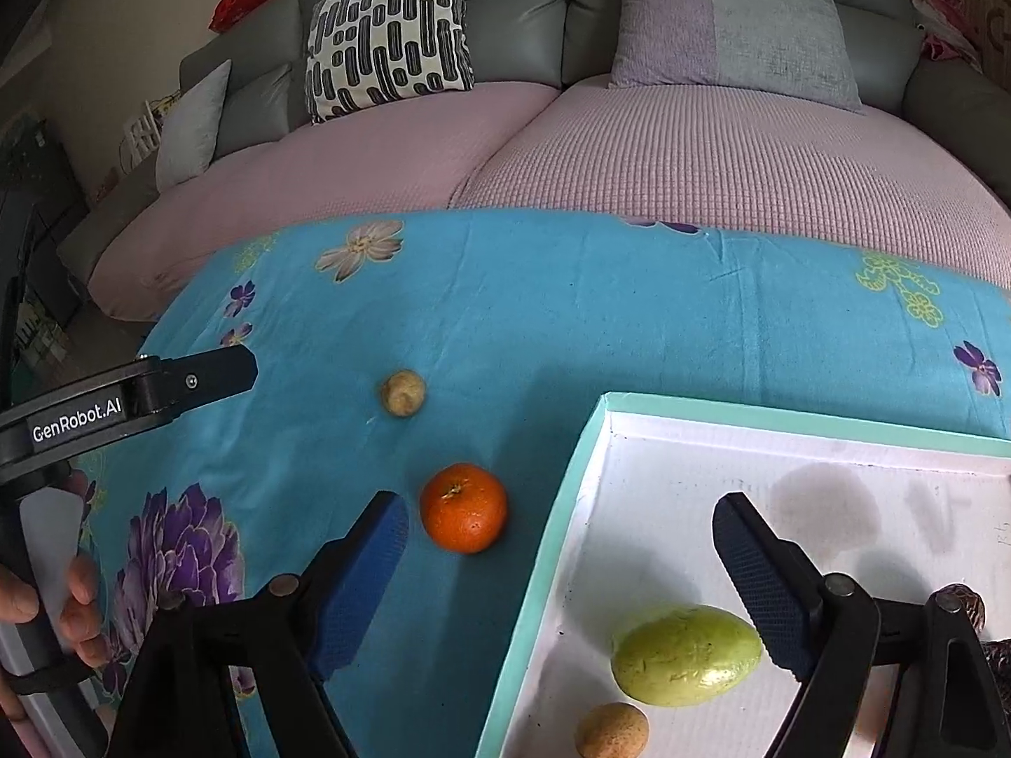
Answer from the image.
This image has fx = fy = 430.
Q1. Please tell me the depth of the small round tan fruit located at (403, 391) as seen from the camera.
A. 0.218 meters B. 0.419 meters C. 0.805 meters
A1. A

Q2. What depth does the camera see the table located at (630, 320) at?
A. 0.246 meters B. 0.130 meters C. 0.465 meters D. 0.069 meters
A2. A

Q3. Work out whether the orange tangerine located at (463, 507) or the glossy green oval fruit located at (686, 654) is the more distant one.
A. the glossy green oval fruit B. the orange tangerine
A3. B

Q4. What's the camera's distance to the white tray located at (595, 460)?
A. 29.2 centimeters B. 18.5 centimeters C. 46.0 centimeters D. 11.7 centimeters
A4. B

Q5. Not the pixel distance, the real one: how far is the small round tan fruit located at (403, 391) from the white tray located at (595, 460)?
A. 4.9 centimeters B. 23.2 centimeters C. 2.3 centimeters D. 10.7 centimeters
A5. D

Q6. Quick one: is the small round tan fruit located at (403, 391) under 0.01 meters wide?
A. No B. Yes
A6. A

